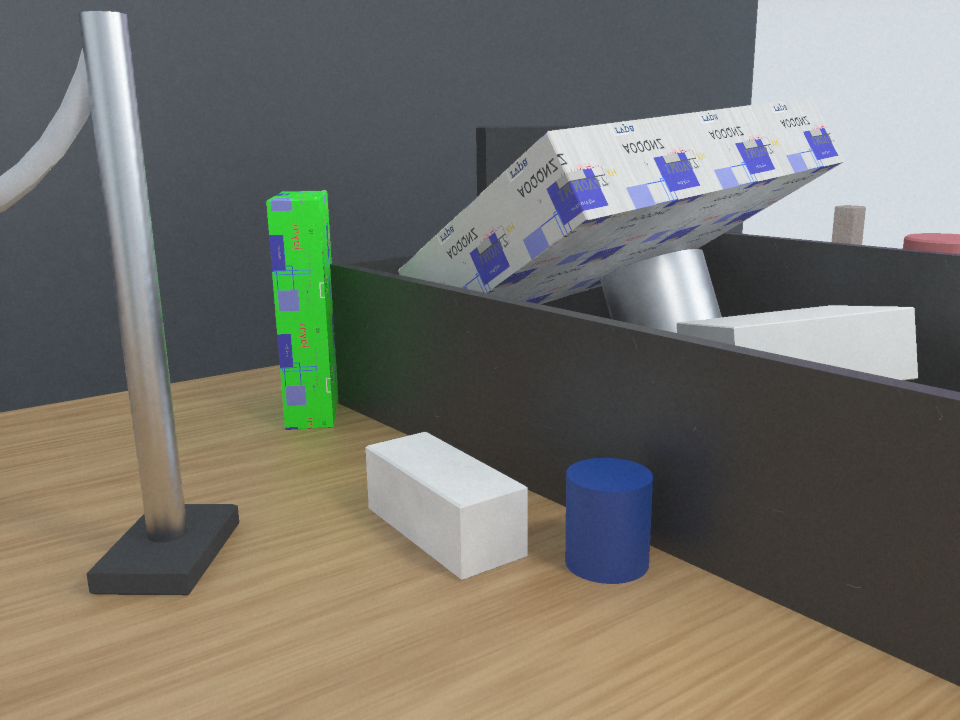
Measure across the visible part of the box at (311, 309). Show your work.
Actual size ~ 4.2 cm
Opposite edges: (275, 311), (332, 308)
Apparent size = sqrt((332 - 275)**2 + (311 - 308)**2) = 57 px
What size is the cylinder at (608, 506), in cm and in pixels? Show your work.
Actual size ~ 6.5 cm
Opposite edges: (607, 583), (609, 458)
Apparent size = sqrt((609 - 607)**2 + (583 - 458)**2) = 125 px
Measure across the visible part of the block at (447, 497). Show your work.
Actual size ~ 5.7 cm
Opposite edges: (421, 547), (470, 456)
Apparent size = sqrt((470 - 421)**2 + (547 - 456)**2) = 103 px
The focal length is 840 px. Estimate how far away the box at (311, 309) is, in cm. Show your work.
Depth = focal length * actual size / apparent size = 840 * 4.2 / 57 = 61.9 cm
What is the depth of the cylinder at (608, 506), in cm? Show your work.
Depth = focal length * actual size / apparent size = 840 * 6.5 / 125 = 43.7 cm
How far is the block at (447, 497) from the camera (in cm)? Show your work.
Depth = focal length * actual size / apparent size = 840 * 5.7 / 103 = 46.5 cm
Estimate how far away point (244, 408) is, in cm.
70.7
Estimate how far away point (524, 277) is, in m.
0.58
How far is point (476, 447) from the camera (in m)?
0.57
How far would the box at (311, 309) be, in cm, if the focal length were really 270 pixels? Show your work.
Depth = focal length * actual size / apparent size = 270 * 4.2 / 57 = 19.9 cm
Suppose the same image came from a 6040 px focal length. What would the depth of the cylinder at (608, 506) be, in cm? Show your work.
Depth = focal length * actual size / apparent size = 6040 * 6.5 / 125 = 314.1 cm
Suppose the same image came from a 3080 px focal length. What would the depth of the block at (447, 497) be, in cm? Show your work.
Depth = focal length * actual size / apparent size = 3080 * 5.7 / 103 = 170.4 cm
